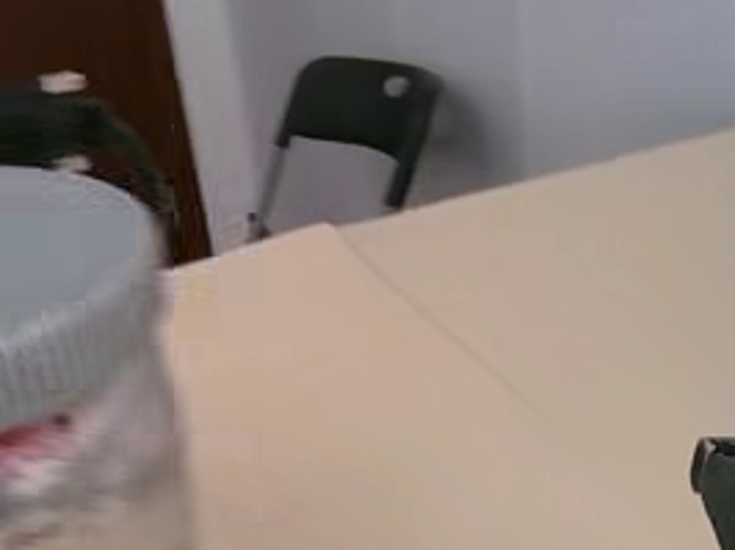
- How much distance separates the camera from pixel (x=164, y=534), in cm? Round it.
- It's about 13 cm away.
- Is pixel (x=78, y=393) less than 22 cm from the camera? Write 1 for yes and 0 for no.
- 1
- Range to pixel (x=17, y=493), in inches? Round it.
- 5 in from the camera.
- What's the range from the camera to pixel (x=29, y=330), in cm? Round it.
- 11 cm or so.
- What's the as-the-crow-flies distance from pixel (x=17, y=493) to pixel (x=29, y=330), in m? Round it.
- Best guess: 0.02 m.
